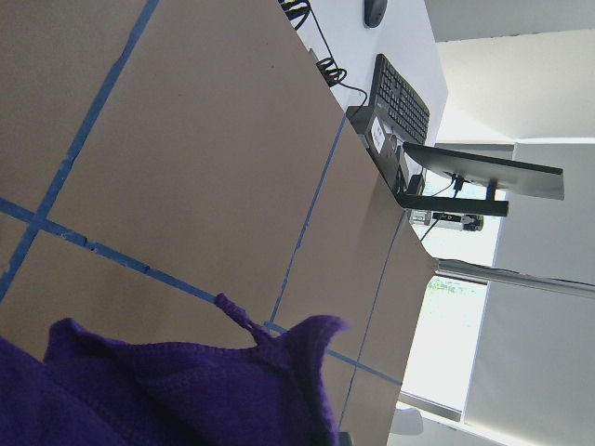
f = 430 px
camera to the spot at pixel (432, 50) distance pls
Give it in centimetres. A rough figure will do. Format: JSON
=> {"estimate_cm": 145}
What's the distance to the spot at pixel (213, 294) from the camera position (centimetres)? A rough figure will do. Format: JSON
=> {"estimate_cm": 57}
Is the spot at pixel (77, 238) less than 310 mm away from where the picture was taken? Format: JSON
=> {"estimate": false}
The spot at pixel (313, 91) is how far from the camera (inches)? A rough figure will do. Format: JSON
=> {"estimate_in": 28}
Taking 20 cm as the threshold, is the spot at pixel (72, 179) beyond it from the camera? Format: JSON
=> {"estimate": true}
